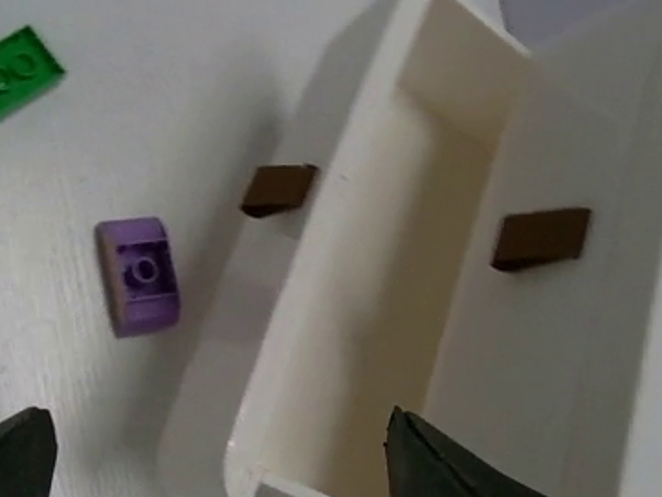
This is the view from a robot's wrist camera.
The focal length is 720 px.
Operator: Considering only straight-line distance, is the green lego near <11, 72> more than 10 centimeters from the gripper's fingertips?
Robot: Yes.
Operator: Does the hand show up to the left of the small purple plastic brick near <132, 244> in the frame?
Robot: No.
Operator: Direction in the image for moving the small purple plastic brick near <132, 244> to the green lego near <11, 72>? Answer up or down.
Robot: up
